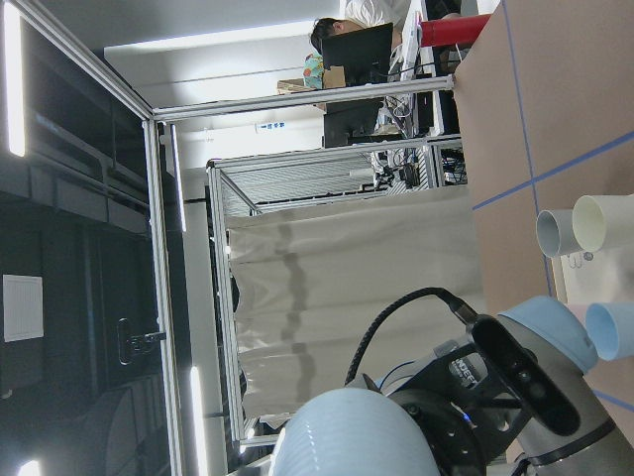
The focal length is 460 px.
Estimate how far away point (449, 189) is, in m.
1.898
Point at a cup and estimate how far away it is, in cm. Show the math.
Pixel: (608, 319)
Endpoints: (609, 302), (609, 359)
Size in the image = 359 - 302 = 57 px
Actual size ~ 7.4 cm
Depth = focal length * actual size / size in the image = 460 * 7.4 / 57 = 59.7 cm
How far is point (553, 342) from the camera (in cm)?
39.6
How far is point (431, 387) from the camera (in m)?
0.342
